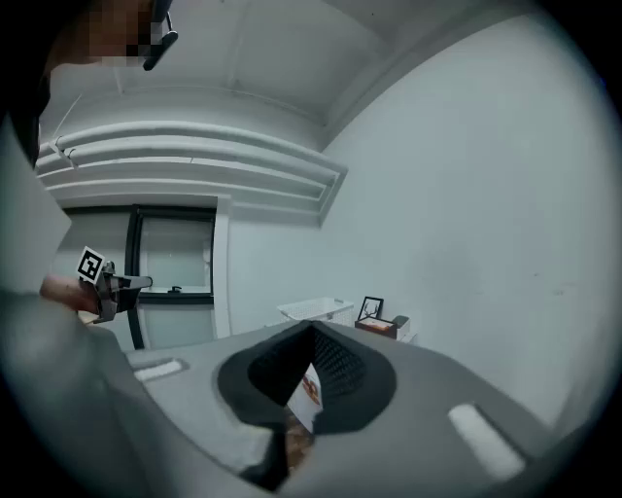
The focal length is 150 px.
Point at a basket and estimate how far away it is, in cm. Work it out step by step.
Pixel: (314, 309)
Edge pixels: (281, 305), (355, 313)
Size in the image = sqrt((355 - 281)^2 + (313 - 305)^2) = 74 px
True size: about 40.6 cm
Distance = focal length * true size / size in the image = 150 * 40.6 / 74 = 82.3 cm
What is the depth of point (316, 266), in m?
1.571
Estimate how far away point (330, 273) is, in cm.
145.8
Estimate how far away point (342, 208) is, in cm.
133.5
